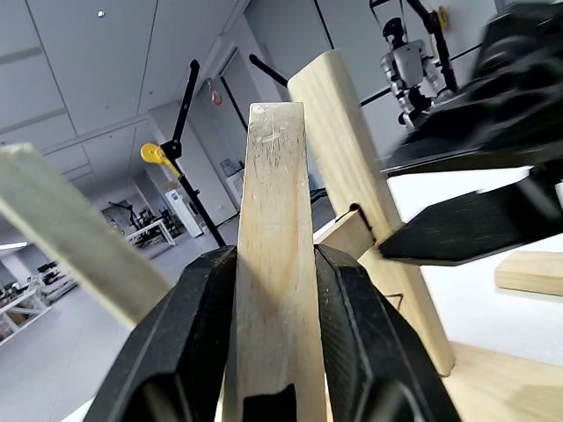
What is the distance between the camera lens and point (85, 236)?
0.092 m

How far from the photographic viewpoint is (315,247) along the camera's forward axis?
0.093 metres

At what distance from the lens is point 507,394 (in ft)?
0.476

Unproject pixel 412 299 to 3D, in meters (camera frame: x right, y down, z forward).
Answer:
(0.082, 0.044, 0.169)

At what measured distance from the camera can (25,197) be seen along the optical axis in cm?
8.6

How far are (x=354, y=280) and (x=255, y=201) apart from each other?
4.9 cm

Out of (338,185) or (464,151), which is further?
(338,185)

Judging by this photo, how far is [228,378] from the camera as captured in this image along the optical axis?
71mm

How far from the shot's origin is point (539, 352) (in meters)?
0.179

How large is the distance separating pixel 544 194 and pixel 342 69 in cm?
12.5

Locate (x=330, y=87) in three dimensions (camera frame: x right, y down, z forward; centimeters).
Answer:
(3.0, -8.7, 16.2)

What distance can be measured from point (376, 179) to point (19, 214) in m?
0.165

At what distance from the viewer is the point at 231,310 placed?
0.261ft

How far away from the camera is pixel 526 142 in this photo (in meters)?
0.078

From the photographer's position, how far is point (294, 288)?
83 millimetres

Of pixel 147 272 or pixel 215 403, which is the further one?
pixel 147 272

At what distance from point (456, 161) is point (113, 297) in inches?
4.95

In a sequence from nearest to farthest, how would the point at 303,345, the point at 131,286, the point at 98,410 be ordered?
the point at 98,410 < the point at 303,345 < the point at 131,286

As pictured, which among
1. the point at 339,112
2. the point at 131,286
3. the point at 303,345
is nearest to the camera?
the point at 303,345

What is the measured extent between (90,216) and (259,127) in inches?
2.96

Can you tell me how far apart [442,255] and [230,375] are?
86 millimetres

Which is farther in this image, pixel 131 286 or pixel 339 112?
pixel 339 112

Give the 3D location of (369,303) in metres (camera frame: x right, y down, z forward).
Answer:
(0.020, 0.017, 0.062)
